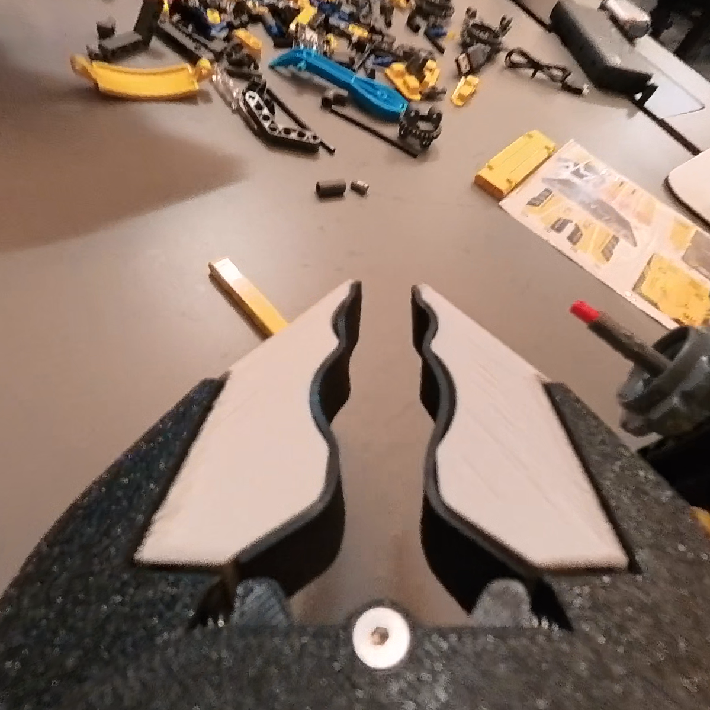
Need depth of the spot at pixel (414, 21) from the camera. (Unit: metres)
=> 0.394 m
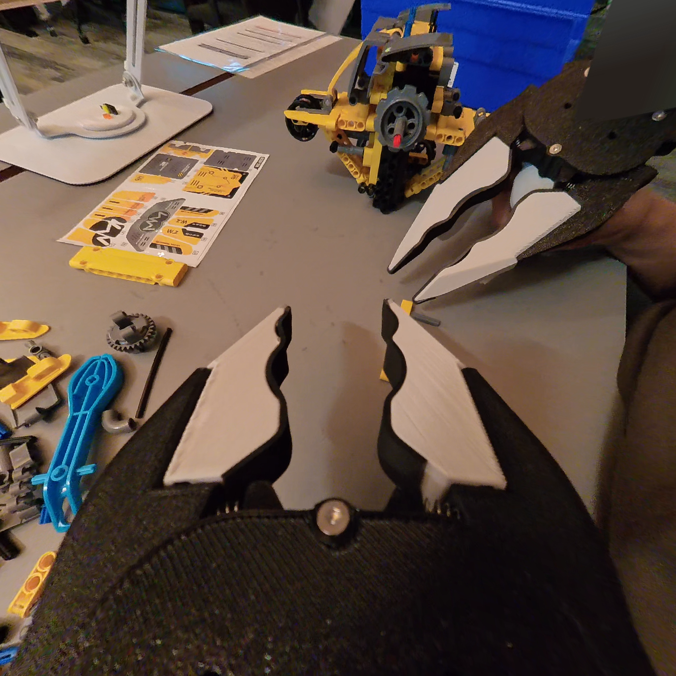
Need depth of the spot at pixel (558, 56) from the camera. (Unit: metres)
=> 0.344 m
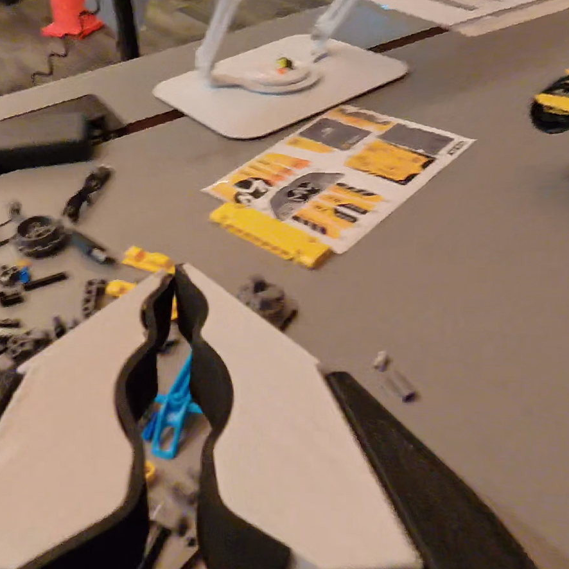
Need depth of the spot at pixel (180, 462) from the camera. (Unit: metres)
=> 0.239 m
